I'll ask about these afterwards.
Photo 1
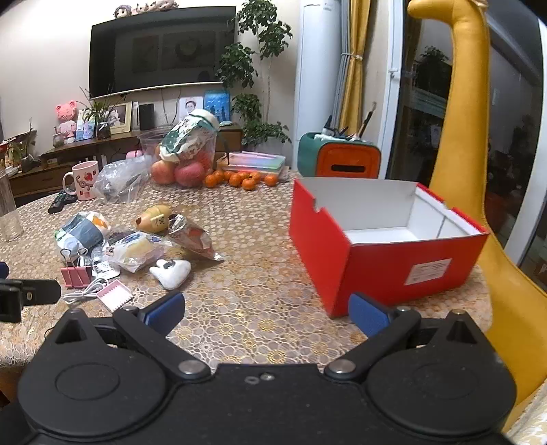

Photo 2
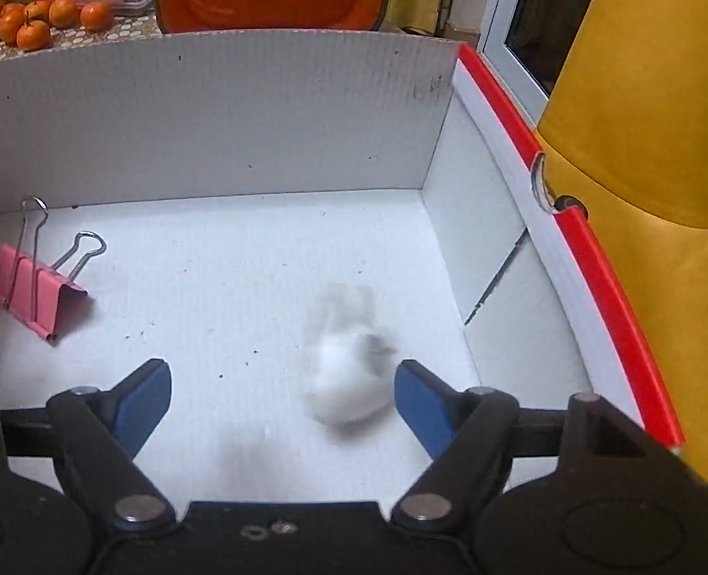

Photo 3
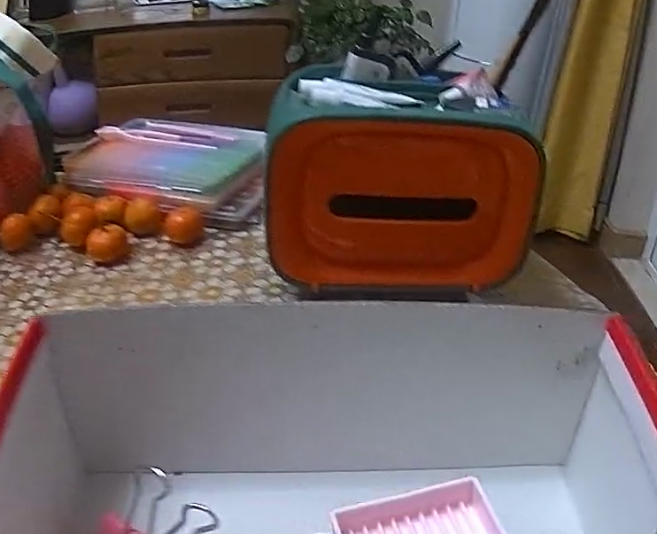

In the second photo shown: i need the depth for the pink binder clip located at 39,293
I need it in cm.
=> 20.3 cm
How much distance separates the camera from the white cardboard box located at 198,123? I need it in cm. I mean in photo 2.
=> 23.4 cm
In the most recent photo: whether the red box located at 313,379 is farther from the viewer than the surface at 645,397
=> Yes
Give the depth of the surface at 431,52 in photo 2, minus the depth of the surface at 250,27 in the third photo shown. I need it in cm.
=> -137.1 cm
